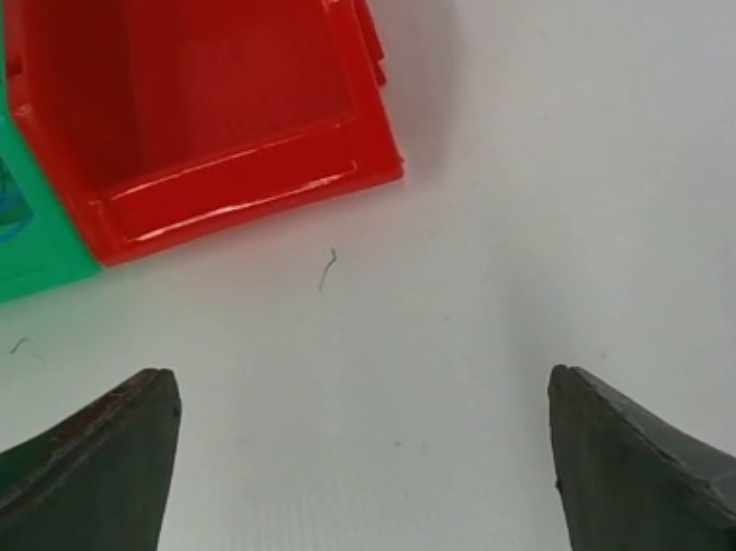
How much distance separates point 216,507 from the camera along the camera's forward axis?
30.1cm

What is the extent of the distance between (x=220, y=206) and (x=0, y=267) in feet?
0.292

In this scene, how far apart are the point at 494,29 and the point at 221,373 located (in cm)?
17.3

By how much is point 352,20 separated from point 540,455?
156 mm

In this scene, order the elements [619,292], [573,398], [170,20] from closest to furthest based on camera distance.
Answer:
[573,398] < [619,292] < [170,20]

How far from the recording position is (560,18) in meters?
0.327

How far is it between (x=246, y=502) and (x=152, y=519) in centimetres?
17.4

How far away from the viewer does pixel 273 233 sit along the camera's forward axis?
330 mm

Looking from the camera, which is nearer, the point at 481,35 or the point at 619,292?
the point at 619,292

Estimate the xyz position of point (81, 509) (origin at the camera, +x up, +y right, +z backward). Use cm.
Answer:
(-2.8, -3.4, -9.8)

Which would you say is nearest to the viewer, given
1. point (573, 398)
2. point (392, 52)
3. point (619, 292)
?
point (573, 398)

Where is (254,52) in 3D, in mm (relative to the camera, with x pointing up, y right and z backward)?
(95, -48, -355)

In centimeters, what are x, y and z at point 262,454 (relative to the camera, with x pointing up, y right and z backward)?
(-6.5, -3.9, -30.3)

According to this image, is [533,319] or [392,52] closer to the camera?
[533,319]

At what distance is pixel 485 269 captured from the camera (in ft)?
0.993

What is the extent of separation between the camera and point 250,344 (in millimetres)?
318

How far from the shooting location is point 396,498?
285 millimetres

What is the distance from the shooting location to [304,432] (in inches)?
11.85

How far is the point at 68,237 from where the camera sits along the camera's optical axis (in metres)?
0.304

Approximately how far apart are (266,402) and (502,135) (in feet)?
0.442

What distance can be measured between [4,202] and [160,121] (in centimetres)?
7.8

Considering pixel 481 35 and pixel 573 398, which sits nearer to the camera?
pixel 573 398

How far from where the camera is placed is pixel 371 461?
29.2cm
